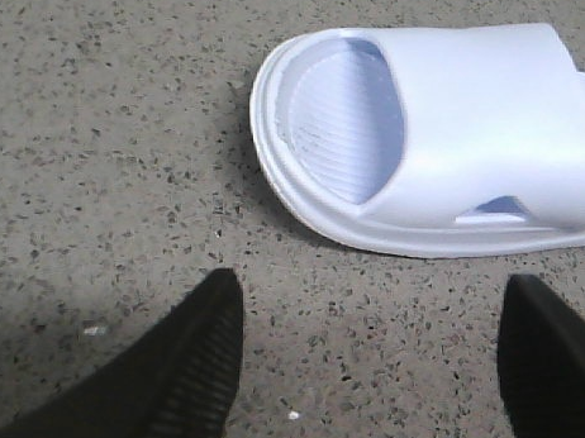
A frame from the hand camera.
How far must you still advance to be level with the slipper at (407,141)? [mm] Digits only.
97
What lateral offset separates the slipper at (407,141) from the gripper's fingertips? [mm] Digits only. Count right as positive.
+11
